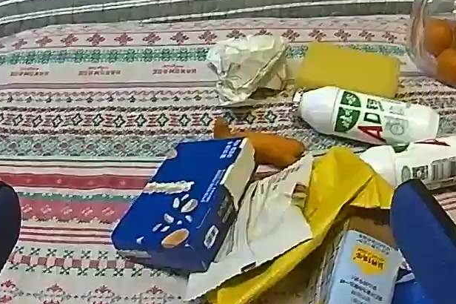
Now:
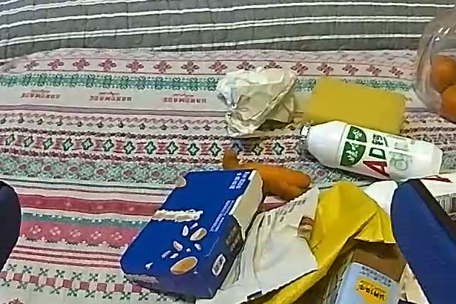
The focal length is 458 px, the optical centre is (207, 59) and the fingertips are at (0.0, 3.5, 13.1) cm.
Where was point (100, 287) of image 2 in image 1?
[92, 264]
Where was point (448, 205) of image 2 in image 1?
[447, 172]
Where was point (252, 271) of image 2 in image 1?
[245, 241]
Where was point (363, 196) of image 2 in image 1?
[359, 162]
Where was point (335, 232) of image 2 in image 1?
[330, 199]
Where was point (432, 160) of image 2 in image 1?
[429, 124]
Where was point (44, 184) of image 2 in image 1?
[33, 162]
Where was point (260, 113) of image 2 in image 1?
[252, 81]
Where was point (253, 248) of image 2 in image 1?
[246, 218]
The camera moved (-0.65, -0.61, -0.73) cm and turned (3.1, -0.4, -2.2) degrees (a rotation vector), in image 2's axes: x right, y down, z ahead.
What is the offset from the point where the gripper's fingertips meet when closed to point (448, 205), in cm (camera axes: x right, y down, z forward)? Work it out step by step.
Match in image 1: (447, 172)
Lens distortion: too large to triangulate
Depth ≈ 28.0 cm
Right of the camera ≈ 17.0 cm
Down from the camera ≈ 10.3 cm
From the fingertips = (right, down, depth) − fingertips = (17.0, 10.3, 28.0) − (0.0, 3.5, 13.1) = (17.0, 6.8, 14.9) cm
If I closed now, would that point be between the fingertips? no
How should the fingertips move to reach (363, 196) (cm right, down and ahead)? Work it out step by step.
Match in image 1: (359, 162)
Lens distortion: too large to triangulate
Depth ≈ 24.5 cm
Right of the camera ≈ 9.0 cm
Down from the camera ≈ 7.9 cm
From the fingertips = (right, down, depth) − fingertips = (9.0, 7.9, 24.5) − (0.0, 3.5, 13.1) = (9.0, 4.4, 11.4) cm
If I closed now, would that point be between the fingertips? no
